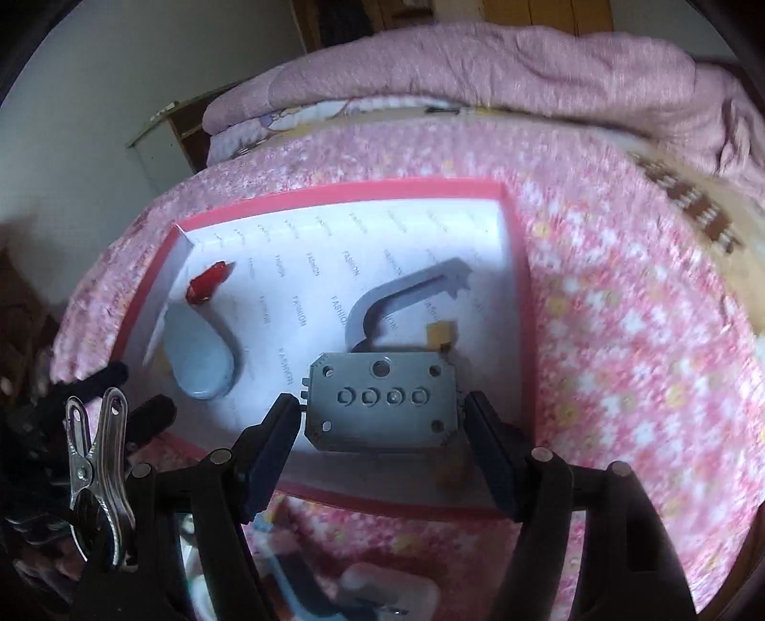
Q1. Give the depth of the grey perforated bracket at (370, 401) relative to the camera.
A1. 11.3 centimetres

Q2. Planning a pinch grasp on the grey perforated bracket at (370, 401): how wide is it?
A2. 4.1 centimetres

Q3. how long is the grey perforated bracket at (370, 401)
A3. 6.0 centimetres

